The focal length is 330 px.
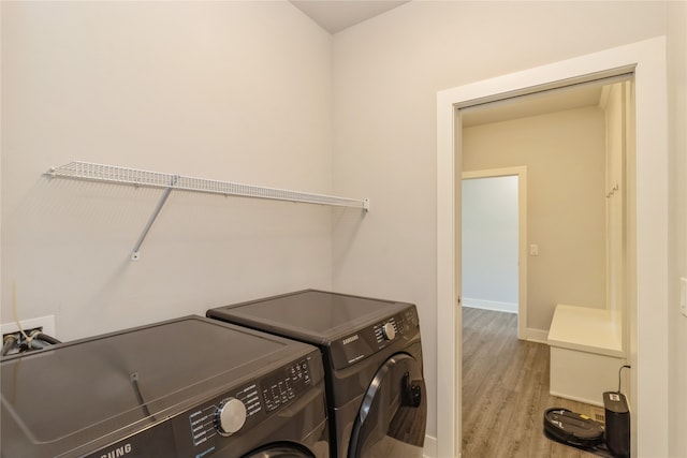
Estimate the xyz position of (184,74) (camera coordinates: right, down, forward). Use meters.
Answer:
(-0.68, -0.66, 1.43)

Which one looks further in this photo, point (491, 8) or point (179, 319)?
point (491, 8)

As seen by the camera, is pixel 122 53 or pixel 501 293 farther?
pixel 501 293

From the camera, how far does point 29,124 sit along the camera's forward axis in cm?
102

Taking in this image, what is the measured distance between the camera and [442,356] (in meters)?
1.79

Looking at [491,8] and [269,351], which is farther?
[491,8]

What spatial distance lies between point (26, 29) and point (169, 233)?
76cm

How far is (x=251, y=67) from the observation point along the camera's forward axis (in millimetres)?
1729

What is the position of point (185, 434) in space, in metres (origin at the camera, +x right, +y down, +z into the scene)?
(-0.29, 0.38, 0.61)

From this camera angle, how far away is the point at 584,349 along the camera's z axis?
8.55 feet

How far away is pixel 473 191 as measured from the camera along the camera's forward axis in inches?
216

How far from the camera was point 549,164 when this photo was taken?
3.86m

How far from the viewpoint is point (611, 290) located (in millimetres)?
3303

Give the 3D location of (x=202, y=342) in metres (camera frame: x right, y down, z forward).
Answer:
(-0.44, 0.36, 1.04)

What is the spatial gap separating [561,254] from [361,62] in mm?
3223

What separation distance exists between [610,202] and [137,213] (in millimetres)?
3937

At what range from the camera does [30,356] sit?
2.93ft

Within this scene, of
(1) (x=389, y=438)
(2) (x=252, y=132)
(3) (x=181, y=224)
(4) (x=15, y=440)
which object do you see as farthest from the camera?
(2) (x=252, y=132)

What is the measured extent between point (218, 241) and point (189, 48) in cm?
86

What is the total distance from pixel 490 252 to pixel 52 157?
548cm

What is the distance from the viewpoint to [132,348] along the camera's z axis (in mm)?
988

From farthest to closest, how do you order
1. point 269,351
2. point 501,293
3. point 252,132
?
point 501,293, point 252,132, point 269,351

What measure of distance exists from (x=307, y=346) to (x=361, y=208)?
4.14 feet
